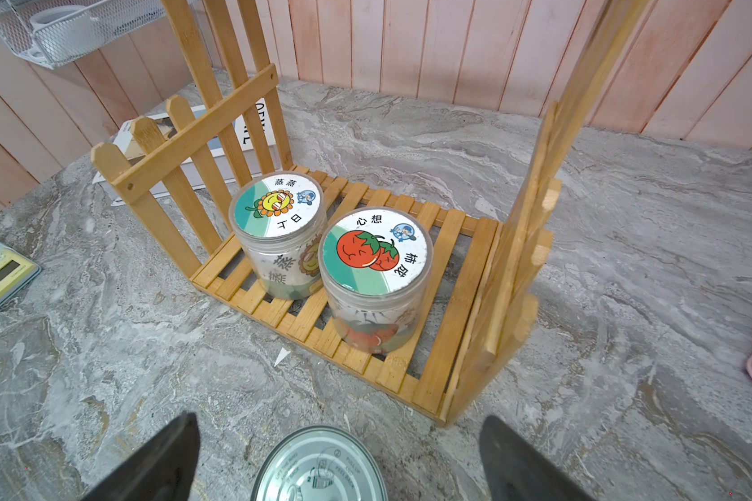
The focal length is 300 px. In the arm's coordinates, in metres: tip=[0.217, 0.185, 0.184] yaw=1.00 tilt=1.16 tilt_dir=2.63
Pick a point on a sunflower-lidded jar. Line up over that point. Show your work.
Sunflower-lidded jar: pixel (279, 219)
Where the gripper would land: (360, 473)
Gap right in the picture ≈ -0.058 m
Gap up in the picture ≈ 0.160 m
Picture right, in the arm's axes = (cos(yaw), sin(yaw)) = (cos(1.00), sin(1.00)) = (0.540, 0.841)
Picture up, in the arm's axes = (-sin(yaw), cos(yaw)) = (-0.841, 0.540)
Move = gap right * picture right + gap up * picture up = -0.058 * (0.540, 0.841) + 0.160 * (-0.841, 0.540) = (-0.166, 0.038) m
Goal = tip + move = (0.217, 0.185) + (-0.166, 0.038) = (0.051, 0.223) m
Distance to move = sqrt((-0.166)^2 + 0.038^2) = 0.170 m
Lined up already (within 0.02 m)? 0.170 >= 0.02, so no
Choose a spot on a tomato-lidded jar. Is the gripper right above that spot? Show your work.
Tomato-lidded jar: pixel (374, 247)
Where the gripper would land: (360, 473)
Gap right in the picture ≈ 0.017 m
Gap up in the picture ≈ 0.126 m
Picture right, in the arm's axes = (cos(yaw), sin(yaw)) = (cos(1.00), sin(1.00)) = (0.540, 0.841)
Picture up, in the arm's axes = (-sin(yaw), cos(yaw)) = (-0.841, 0.540)
Move = gap right * picture right + gap up * picture up = 0.017 * (0.540, 0.841) + 0.126 * (-0.841, 0.540) = (-0.097, 0.082) m
Goal = tip + move = (0.217, 0.185) + (-0.097, 0.082) = (0.120, 0.267) m
Distance to move = sqrt((-0.097)^2 + 0.082^2) = 0.127 m
Lined up (within 0.02 m)? 0.127 >= 0.02, so no
